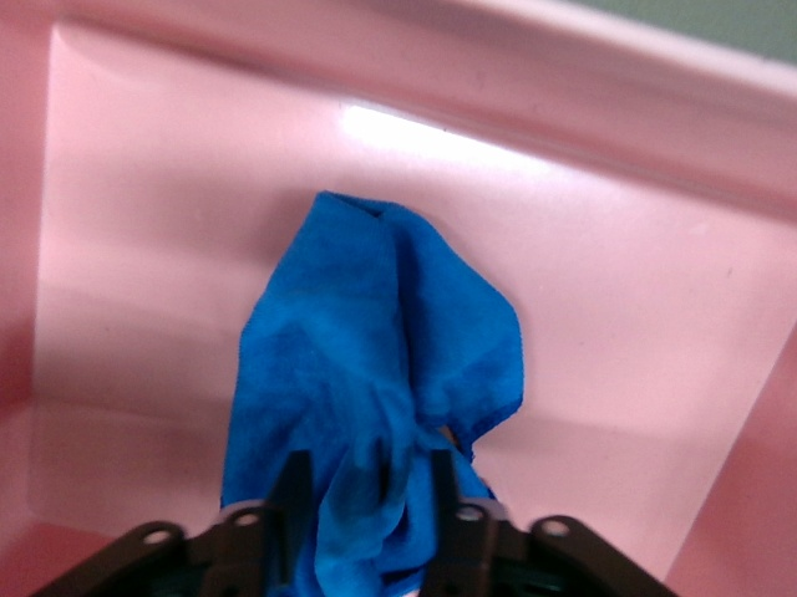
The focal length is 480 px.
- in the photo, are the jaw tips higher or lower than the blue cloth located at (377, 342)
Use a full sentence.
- In the photo, the jaw tips appear lower than the blue cloth located at (377, 342).
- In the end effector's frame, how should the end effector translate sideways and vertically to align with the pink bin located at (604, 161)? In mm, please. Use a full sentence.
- To line the gripper up with the pink bin located at (604, 161) in its own frame, it should move 82 millimetres right and 107 millimetres up.
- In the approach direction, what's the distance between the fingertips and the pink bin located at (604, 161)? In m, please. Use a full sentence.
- The pink bin located at (604, 161) lies ahead of the gripper tips, along the gripper axis, by 0.015 metres.
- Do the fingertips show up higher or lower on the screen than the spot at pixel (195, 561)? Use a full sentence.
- In the image, the fingertips appear higher than the spot at pixel (195, 561).
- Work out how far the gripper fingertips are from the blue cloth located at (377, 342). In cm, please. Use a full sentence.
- The distance separating the blue cloth located at (377, 342) from the fingertips is 4.7 centimetres.
